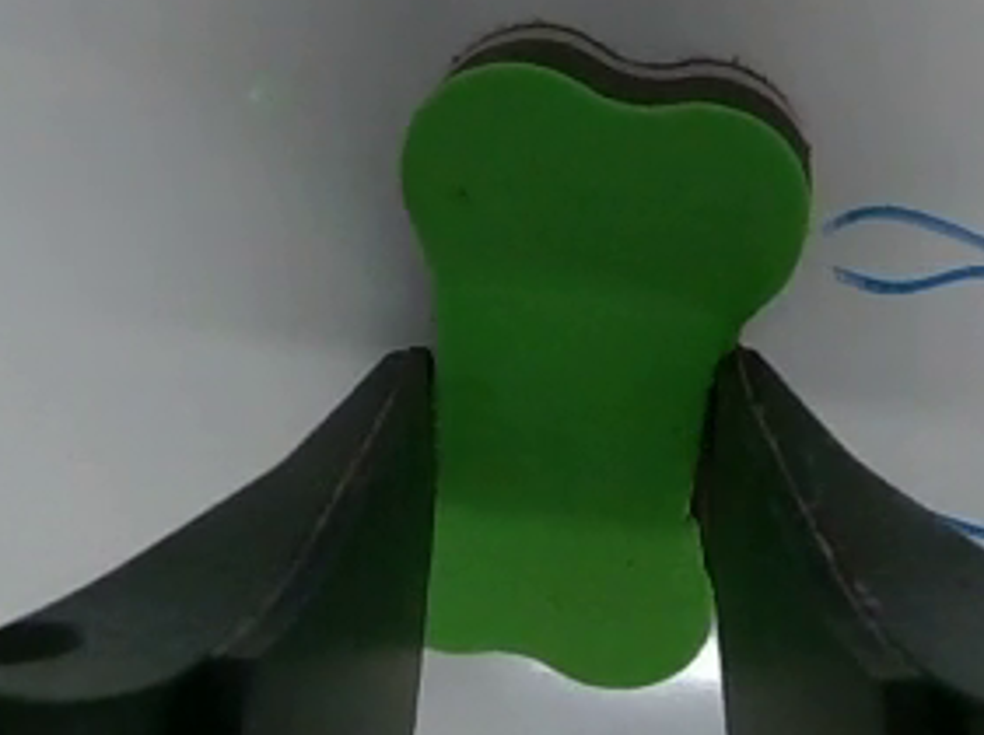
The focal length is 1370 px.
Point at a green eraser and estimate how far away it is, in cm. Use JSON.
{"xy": [604, 208], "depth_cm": 13.6}
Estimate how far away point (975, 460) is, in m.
0.161
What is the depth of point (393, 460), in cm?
11.3
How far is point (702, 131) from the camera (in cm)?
13.2
